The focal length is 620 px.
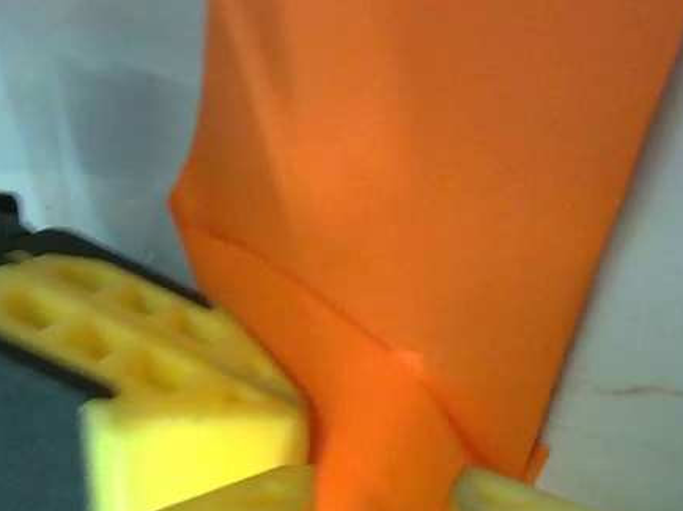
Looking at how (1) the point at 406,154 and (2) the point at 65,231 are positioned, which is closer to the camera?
(1) the point at 406,154

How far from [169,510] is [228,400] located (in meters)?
0.031

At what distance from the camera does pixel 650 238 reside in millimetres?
77

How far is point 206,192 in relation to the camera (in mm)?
140

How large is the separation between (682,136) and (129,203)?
0.133 m

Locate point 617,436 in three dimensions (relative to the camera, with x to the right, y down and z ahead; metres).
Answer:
(0.037, 0.024, 0.081)

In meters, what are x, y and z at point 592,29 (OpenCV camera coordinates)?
(0.033, -0.030, 0.080)

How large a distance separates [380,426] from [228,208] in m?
0.059

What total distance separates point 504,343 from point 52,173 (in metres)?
0.159

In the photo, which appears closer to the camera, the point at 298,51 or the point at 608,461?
the point at 608,461

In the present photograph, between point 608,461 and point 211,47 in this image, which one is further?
point 211,47

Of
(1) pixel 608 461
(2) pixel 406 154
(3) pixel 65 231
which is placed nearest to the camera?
(1) pixel 608 461

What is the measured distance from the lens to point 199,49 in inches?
5.52

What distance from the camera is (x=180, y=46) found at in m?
0.145

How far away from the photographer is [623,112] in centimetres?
7.8

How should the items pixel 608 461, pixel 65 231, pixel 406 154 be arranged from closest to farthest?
1. pixel 608 461
2. pixel 406 154
3. pixel 65 231

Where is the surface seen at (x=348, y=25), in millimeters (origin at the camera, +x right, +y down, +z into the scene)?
(1, -40, 109)

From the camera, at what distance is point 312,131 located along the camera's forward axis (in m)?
0.117

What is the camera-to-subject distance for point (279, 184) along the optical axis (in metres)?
0.122

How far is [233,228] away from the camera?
0.135 meters

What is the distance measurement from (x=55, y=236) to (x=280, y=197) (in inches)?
1.97

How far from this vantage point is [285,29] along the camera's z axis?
4.73 inches
